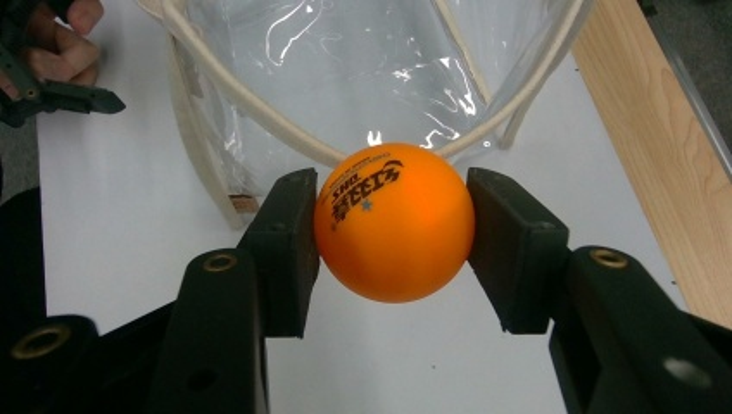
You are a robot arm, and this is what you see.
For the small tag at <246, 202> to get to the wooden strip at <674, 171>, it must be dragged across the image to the right.
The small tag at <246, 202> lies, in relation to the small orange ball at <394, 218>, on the left side of it in the image.
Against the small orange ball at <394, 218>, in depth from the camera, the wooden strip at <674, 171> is farther.
